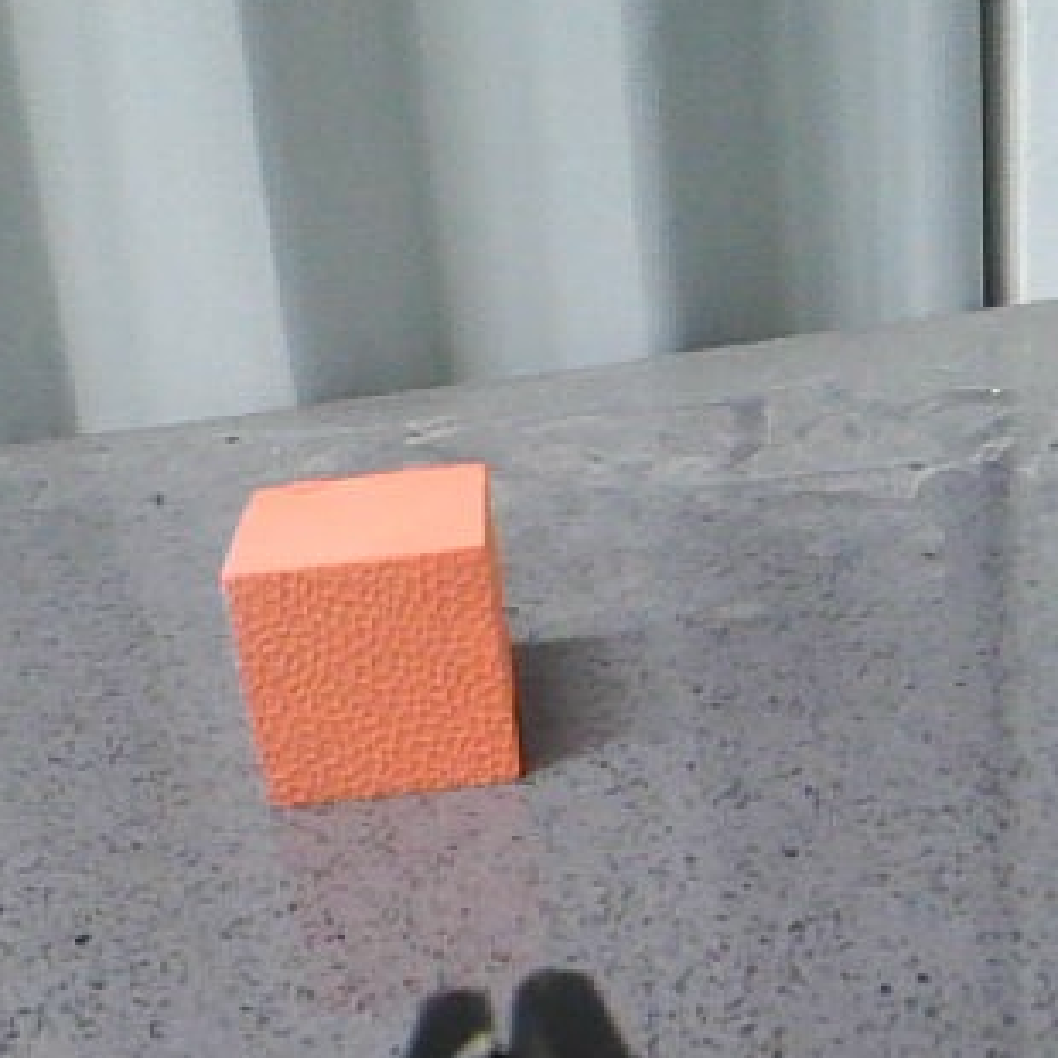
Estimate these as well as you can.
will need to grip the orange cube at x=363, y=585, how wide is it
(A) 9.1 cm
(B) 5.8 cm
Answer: B
